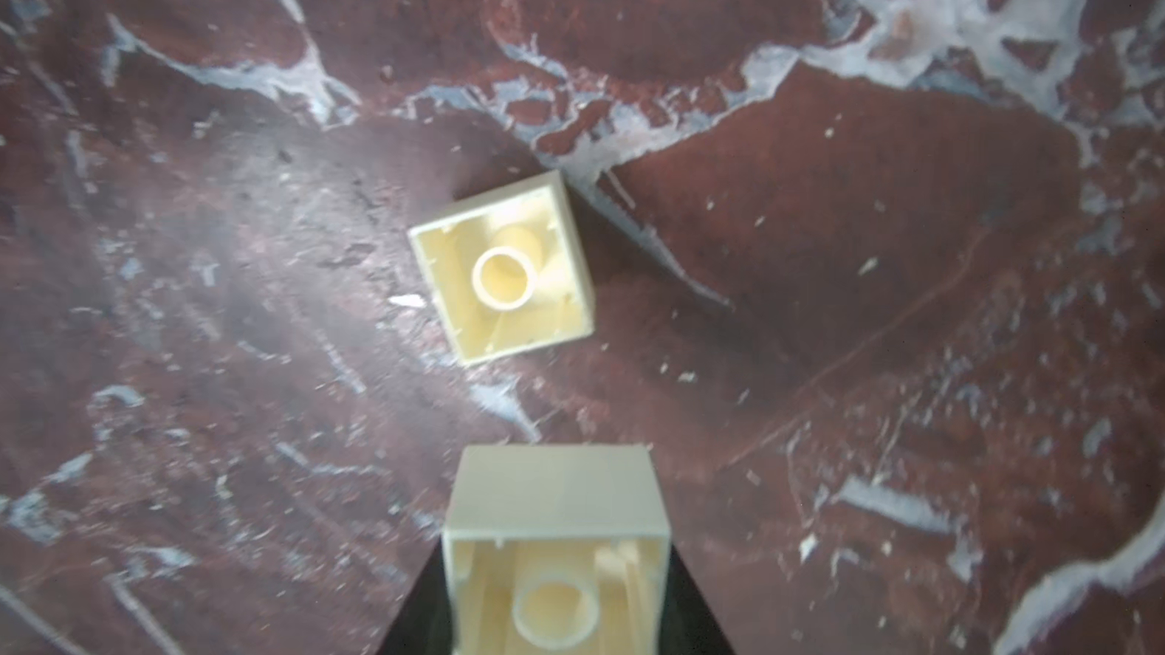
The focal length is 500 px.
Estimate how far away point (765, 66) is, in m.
0.109
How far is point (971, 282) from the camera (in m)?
0.119
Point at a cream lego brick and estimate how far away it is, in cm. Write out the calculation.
Position in the image: (556, 538)
Endpoints: (447, 578), (665, 578)
Size in the image = 665 - 447 = 218 px
True size ≈ 3.1 cm
Distance from the camera = focal length × true size / size in the image = 500 × 3.1 / 218 = 7.1 cm
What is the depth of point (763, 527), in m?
0.148
